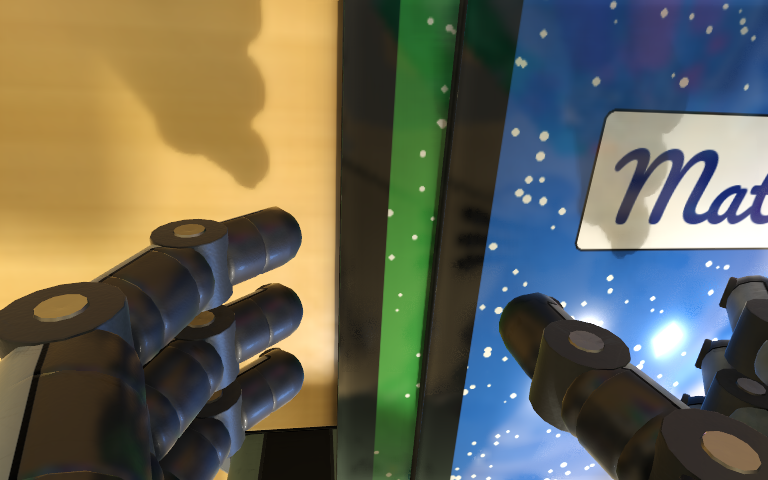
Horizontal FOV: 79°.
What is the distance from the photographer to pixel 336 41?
156 millimetres

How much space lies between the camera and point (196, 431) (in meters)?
0.110

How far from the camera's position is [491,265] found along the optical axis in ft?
0.587

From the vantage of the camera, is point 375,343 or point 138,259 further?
point 375,343

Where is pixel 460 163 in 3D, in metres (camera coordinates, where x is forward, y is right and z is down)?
(0.161, 0.026, -0.026)

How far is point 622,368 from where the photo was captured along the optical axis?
10.2 cm

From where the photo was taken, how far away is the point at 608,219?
178 mm

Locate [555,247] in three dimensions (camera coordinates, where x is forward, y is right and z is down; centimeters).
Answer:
(18.0, 6.6, 0.3)

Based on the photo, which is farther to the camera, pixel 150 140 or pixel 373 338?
pixel 373 338

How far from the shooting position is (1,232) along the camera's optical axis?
0.167 m

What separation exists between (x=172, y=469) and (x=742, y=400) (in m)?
0.140

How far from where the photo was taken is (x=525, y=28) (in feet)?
0.478

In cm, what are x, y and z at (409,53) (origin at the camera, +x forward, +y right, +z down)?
(15.3, 0.8, -6.1)

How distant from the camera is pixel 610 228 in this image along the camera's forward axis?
7.06 inches

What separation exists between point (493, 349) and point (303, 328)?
0.268 ft

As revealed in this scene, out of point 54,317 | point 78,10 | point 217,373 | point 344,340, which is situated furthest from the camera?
point 344,340

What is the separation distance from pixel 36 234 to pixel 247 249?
4.48 inches

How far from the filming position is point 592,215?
17.6 cm

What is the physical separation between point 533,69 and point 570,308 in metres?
0.098

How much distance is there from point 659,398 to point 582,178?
0.096 m

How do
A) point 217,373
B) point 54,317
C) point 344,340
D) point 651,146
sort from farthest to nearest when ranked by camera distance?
point 344,340 → point 651,146 → point 217,373 → point 54,317

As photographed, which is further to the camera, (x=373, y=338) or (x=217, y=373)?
(x=373, y=338)

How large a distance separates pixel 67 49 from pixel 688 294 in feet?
0.820
